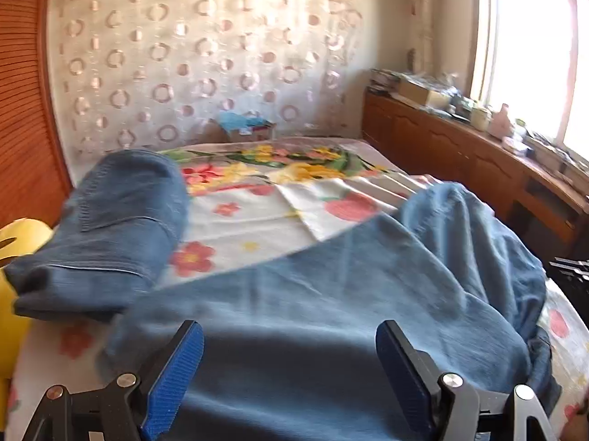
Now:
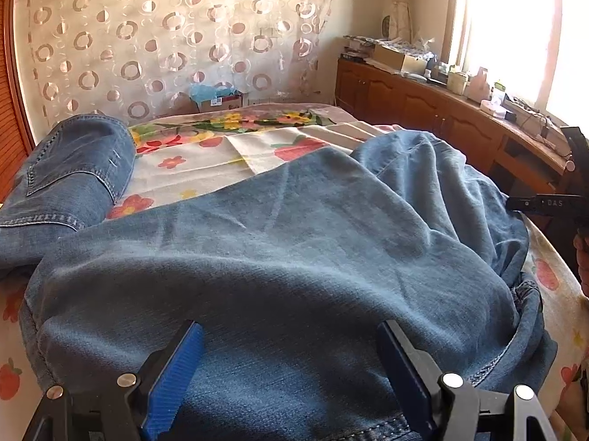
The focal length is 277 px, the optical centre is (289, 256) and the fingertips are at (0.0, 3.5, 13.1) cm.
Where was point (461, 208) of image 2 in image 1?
[489, 266]
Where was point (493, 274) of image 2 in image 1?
[514, 333]
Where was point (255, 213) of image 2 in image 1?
[326, 279]
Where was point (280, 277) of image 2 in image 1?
[361, 345]
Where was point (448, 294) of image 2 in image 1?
[479, 352]
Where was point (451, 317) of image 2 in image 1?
[480, 371]
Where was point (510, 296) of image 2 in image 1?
[526, 350]
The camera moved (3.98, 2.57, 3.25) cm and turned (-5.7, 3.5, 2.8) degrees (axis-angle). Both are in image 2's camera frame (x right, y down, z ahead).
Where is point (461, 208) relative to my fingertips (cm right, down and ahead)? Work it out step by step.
Same point in image 1: (489, 266)
Lens distortion: too large to triangulate
Depth ≈ 24.5 cm
Right of the camera ≈ 18.0 cm
Down from the camera ≈ -5.1 cm
Offset = (right, down, depth) - fingertips = (18.0, -5.1, 24.5) - (0.0, 3.5, 13.1) = (18.0, -8.6, 11.4) cm
Between the fingers? no
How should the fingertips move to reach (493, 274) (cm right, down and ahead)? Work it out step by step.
Same point in image 1: (514, 333)
Lens distortion: too large to triangulate
Depth ≈ 15.5 cm
Right of the camera ≈ 14.3 cm
Down from the camera ≈ 1.3 cm
Offset = (right, down, depth) - fingertips = (14.3, 1.3, 15.5) - (0.0, 3.5, 13.1) = (14.3, -2.2, 2.4) cm
Between the fingers? no
